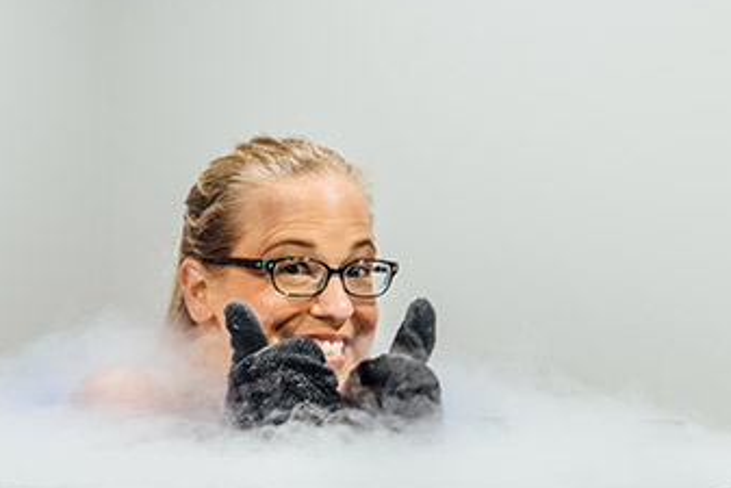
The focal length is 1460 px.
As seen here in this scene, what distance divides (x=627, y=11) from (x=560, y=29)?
0.14 metres

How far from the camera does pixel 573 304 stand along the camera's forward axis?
3123mm

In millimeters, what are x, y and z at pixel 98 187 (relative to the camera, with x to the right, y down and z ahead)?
(-651, -138, 3542)

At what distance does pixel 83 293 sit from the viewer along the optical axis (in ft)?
11.6

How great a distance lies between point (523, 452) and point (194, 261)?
62 cm

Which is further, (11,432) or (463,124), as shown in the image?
(463,124)

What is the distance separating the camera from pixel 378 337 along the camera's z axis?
2710mm

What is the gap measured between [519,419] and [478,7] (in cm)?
137

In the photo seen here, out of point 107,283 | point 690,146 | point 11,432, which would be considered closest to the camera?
point 11,432

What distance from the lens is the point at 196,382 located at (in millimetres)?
2079

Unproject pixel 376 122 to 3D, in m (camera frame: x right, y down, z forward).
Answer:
(0.02, -0.27, 3.29)

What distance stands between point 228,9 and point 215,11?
0.11 feet

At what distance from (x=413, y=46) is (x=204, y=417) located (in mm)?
1522

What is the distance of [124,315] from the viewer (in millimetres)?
2479

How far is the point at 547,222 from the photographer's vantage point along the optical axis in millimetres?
3134

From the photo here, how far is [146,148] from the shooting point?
3507 millimetres

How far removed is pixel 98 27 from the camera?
3.53 m

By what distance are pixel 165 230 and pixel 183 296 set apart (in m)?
1.32

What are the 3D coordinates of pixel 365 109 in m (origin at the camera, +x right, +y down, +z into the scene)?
(0.00, -0.30, 3.30)

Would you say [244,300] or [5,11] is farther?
[5,11]

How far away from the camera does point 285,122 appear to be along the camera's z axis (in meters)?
3.38

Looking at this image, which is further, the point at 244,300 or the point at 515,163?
the point at 515,163

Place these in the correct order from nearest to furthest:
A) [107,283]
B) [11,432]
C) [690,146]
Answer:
[11,432], [690,146], [107,283]
